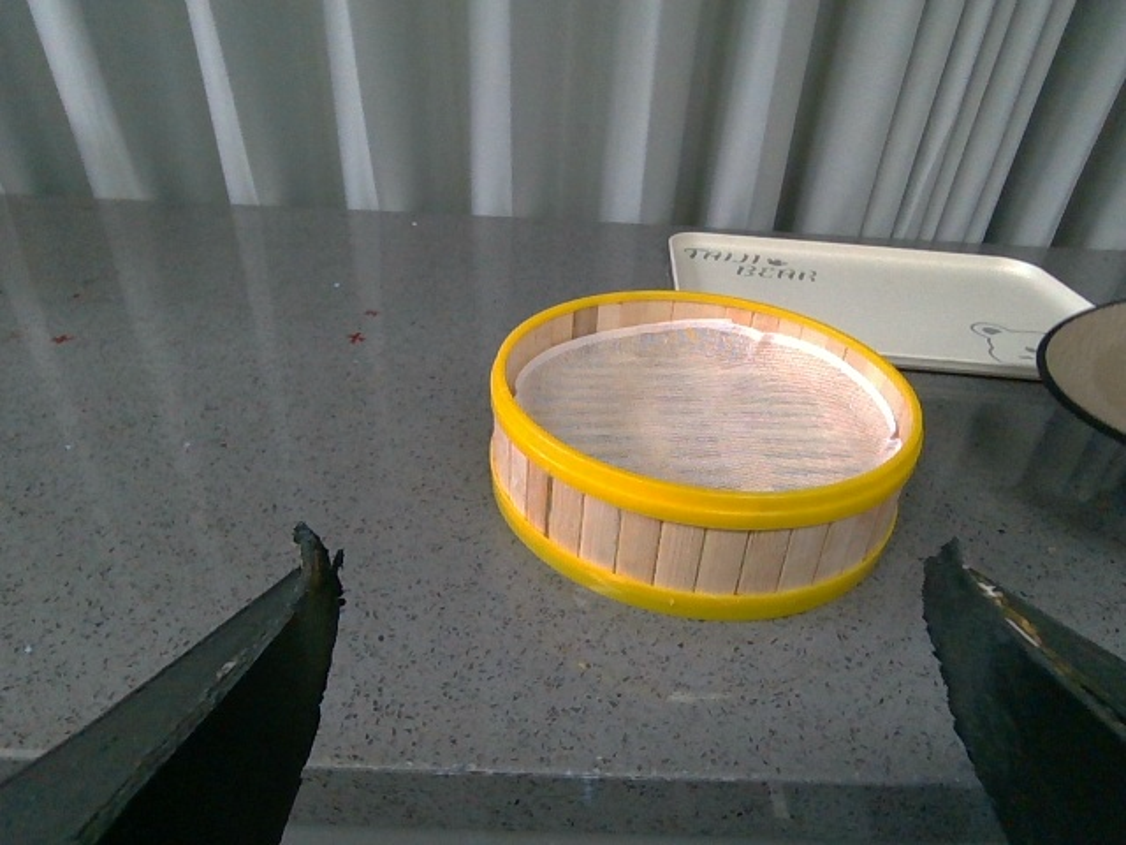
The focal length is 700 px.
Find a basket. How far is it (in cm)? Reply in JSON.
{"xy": [678, 546], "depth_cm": 28.7}
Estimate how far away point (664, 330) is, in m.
0.458
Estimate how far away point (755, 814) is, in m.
0.241
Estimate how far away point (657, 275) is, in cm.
67.4
